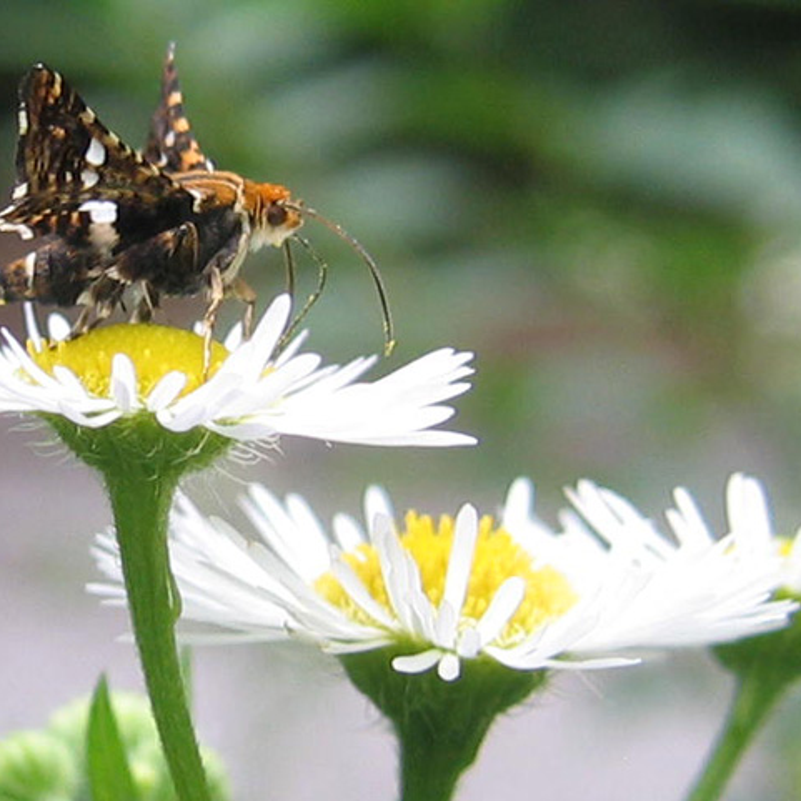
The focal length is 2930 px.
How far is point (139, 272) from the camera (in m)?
0.078
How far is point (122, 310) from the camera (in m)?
0.079
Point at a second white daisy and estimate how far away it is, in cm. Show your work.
Location: (453, 585)
Endpoints: (99, 565), (793, 605)
Span in pixels = √((793 - 99)² + (605 - 565)²) = 695 px
True span ≈ 1.8 cm
Distance = focal length · true span / span in pixels = 2930 · 1.8 / 695 = 7.6 cm
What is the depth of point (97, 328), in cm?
7.8
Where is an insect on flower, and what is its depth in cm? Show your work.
Location: (139, 215)
Endpoints: (19, 175), (382, 288)
Span in pixels = √((382 - 19)² + (288 - 175)²) = 380 px
True span ≈ 1.0 cm
Distance = focal length · true span / span in pixels = 2930 · 1.0 / 380 = 7.7 cm
